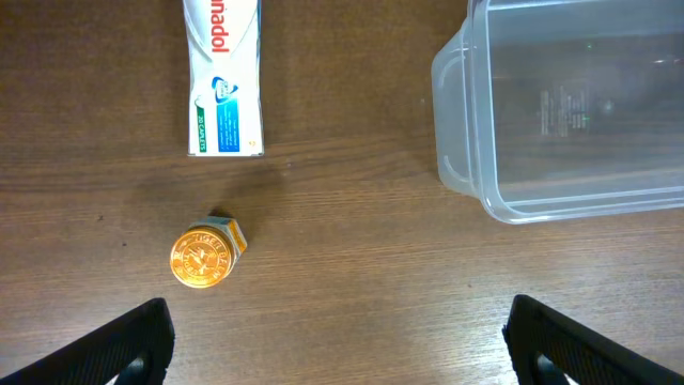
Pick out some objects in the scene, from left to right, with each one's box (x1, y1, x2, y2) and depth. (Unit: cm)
small jar with orange lid: [170, 216, 247, 289], 22.0 cm
clear plastic container: [432, 0, 684, 224], 28.6 cm

